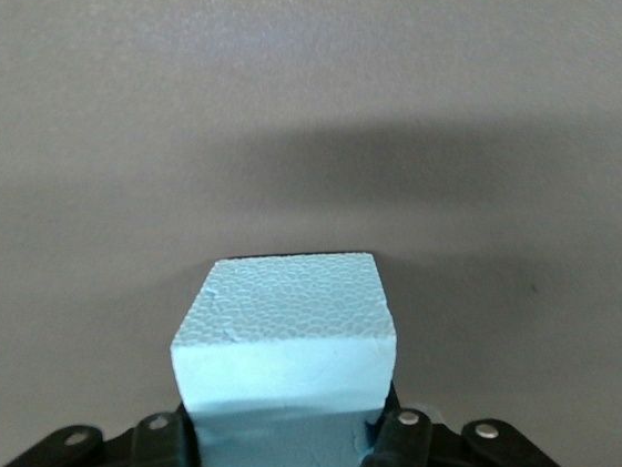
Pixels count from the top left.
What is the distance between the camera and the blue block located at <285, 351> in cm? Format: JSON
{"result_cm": 11.1}

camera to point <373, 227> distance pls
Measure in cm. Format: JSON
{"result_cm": 16.1}

